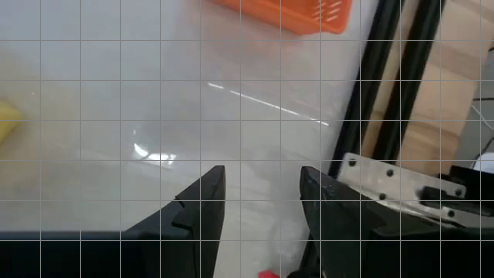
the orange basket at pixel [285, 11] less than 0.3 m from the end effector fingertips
yes

